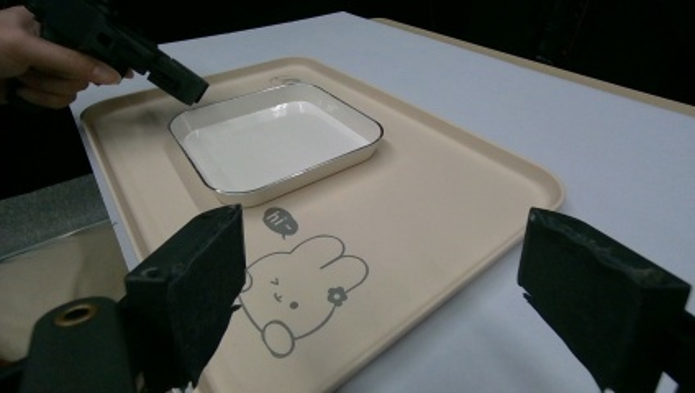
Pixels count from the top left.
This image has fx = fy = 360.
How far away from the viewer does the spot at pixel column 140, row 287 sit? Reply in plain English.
The depth of the spot at pixel column 140, row 287 is 6.1 centimeters.
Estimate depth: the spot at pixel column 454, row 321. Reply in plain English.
Measured from the camera, the spot at pixel column 454, row 321 is 18.7 centimeters away.
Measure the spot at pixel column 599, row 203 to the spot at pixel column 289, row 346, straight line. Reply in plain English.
The distance separating the spot at pixel column 599, row 203 and the spot at pixel column 289, row 346 is roughly 23.7 centimeters.
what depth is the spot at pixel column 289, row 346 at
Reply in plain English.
From the lens, the spot at pixel column 289, row 346 is about 17.5 centimeters away.
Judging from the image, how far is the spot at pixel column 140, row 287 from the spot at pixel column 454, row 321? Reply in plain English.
The actual distance between the spot at pixel column 140, row 287 and the spot at pixel column 454, row 321 is close to 16.4 centimeters.
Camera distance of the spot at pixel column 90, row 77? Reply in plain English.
In camera coordinates, the spot at pixel column 90, row 77 has a depth of 28.9 centimeters.
